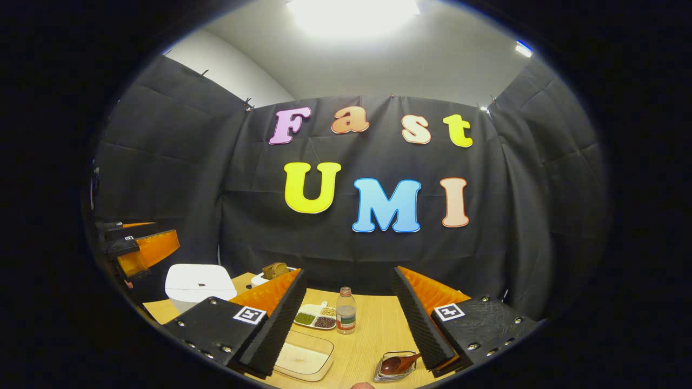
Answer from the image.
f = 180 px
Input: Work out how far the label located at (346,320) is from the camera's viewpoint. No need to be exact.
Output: That's 37cm.
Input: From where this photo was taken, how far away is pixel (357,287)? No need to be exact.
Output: That's 78cm.
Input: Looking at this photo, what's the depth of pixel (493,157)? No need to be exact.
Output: 72cm or so.
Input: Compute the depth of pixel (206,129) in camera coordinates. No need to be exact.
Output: The camera is 81cm from pixel (206,129).
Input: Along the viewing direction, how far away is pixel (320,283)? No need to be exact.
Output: I'd say 82cm.
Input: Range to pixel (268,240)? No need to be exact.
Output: Roughly 91cm from the viewpoint.
